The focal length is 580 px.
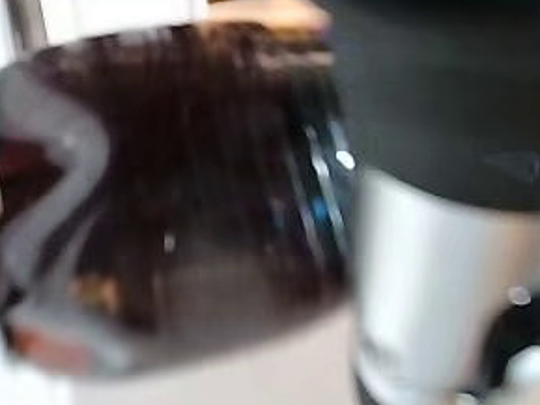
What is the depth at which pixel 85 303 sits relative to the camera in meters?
0.15

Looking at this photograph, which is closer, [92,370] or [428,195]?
[428,195]

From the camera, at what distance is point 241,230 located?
0.15 meters

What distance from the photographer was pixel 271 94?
0.15m

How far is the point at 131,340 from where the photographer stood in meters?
0.15

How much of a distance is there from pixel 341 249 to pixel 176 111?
54 millimetres

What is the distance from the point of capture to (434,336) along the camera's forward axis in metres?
0.09

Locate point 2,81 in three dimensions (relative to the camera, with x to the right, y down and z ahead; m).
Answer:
(-0.077, -0.035, 0.156)

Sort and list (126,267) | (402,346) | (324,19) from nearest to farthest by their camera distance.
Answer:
(324,19) → (402,346) → (126,267)

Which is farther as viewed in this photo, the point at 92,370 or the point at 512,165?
the point at 92,370

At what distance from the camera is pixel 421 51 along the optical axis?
2.52 inches

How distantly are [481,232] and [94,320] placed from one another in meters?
0.10

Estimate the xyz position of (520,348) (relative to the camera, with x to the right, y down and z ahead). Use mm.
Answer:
(34, 20, 94)

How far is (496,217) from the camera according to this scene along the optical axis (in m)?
0.08

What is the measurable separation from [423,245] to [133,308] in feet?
0.29

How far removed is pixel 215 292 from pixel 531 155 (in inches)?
3.64

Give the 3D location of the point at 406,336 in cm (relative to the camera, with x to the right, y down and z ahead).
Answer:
(1.9, 1.9, 9.5)

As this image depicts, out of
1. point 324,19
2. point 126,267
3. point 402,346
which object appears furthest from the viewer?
point 126,267

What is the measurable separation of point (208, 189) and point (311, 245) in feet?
0.09

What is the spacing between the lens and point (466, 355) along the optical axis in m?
0.10

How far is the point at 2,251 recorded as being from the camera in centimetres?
15.1

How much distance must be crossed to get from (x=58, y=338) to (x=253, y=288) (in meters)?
0.05

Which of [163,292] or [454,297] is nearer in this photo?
[454,297]
